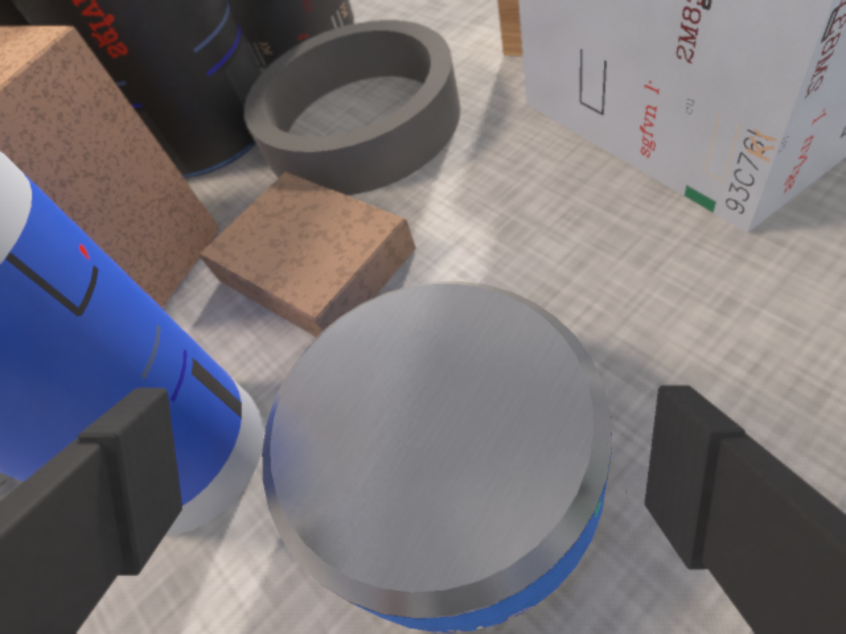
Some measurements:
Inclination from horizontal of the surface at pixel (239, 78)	90 degrees
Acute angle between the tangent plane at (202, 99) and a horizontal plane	90 degrees
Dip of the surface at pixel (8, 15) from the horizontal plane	90 degrees
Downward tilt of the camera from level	53 degrees
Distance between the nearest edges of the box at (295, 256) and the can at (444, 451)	1.7 centimeters
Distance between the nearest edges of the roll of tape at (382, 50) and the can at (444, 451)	8.2 centimeters
